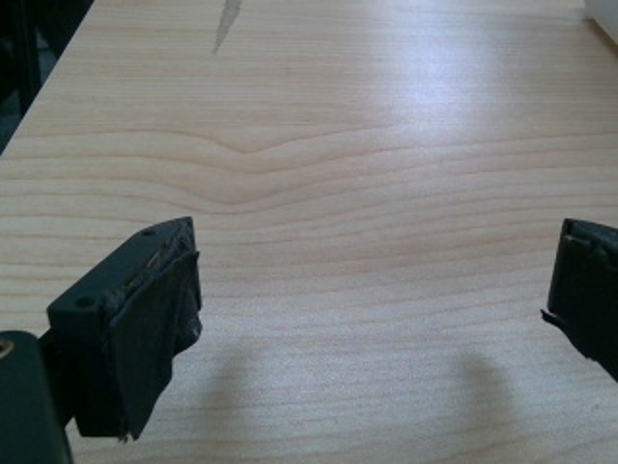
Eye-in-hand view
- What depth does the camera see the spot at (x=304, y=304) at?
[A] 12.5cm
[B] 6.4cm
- A
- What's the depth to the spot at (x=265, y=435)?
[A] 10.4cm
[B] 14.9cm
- A
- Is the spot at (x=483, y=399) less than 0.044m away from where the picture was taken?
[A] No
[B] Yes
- A
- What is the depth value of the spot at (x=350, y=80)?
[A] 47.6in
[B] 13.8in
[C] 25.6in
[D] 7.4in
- D
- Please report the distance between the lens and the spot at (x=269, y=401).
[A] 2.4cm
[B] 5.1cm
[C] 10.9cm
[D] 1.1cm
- C
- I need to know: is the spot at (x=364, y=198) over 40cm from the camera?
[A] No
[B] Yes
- A
